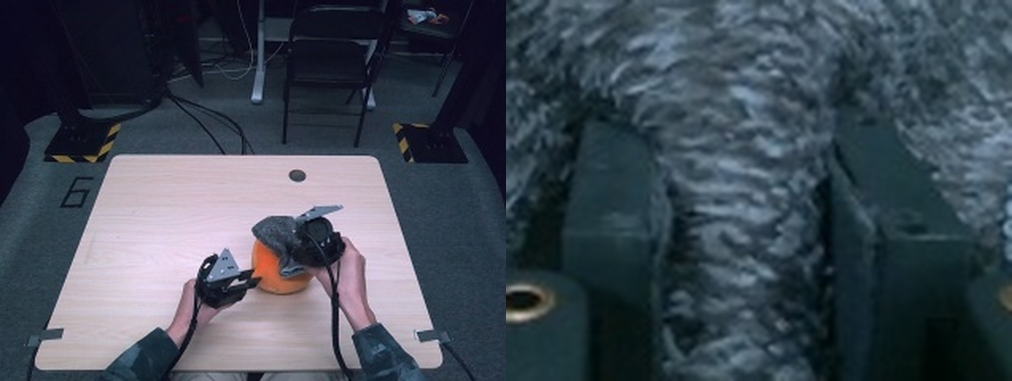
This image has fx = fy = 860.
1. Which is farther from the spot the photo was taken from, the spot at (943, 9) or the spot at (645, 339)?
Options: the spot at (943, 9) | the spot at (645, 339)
the spot at (943, 9)
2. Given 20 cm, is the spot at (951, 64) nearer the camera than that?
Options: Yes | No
Yes
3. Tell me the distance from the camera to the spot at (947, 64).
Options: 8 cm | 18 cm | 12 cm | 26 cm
12 cm
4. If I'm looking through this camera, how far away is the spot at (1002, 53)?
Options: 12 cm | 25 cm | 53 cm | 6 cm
12 cm
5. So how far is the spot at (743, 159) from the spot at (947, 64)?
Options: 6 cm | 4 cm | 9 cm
4 cm
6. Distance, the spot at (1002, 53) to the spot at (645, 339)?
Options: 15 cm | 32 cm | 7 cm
7 cm
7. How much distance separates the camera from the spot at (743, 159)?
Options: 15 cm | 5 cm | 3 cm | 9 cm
9 cm
